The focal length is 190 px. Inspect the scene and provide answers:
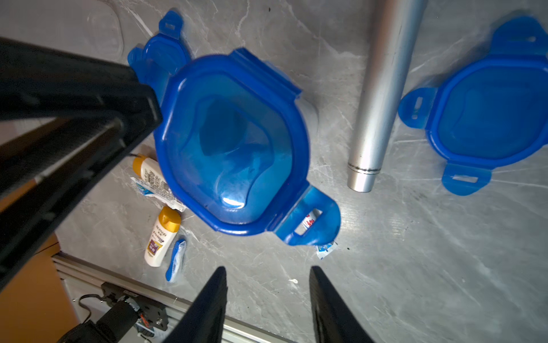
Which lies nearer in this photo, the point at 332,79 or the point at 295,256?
the point at 332,79

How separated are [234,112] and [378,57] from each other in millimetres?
143

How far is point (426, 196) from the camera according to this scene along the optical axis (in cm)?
20.3

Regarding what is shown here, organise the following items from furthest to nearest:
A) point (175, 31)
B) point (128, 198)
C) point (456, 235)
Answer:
point (128, 198) → point (175, 31) → point (456, 235)

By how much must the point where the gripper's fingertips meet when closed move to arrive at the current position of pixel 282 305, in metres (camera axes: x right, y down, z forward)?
(0.024, 0.159, 0.218)

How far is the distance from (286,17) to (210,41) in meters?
0.094

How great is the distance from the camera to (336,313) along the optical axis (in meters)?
0.065

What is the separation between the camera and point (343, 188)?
22.8 cm

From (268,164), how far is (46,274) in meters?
0.831

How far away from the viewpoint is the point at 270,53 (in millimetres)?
213

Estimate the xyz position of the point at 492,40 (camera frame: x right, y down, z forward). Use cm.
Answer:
(17.4, -9.1, 14.8)

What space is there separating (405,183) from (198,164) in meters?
0.212

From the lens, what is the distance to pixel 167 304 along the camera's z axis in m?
0.428

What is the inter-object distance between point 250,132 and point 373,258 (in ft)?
0.788

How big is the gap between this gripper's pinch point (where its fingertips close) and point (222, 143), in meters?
0.066

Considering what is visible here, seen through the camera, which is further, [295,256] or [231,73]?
[295,256]

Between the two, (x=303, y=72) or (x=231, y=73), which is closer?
(x=231, y=73)

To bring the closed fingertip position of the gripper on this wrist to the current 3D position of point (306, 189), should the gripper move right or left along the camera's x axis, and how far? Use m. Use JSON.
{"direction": "right", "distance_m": 0.017}

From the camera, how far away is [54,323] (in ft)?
1.878

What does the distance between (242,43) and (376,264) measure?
29.8 centimetres

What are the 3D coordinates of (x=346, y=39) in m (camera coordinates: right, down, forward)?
(0.076, -0.117, 0.187)

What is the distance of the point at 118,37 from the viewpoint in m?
0.270

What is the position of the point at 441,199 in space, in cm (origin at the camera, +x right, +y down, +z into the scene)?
(18.1, 3.1, 19.9)

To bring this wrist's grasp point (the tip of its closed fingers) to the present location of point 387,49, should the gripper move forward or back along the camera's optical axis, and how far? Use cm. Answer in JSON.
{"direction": "forward", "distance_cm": 6.0}

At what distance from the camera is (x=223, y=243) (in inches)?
12.51

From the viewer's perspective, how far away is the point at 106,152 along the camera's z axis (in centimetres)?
6.9

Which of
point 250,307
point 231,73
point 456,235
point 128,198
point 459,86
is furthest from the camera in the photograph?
point 128,198
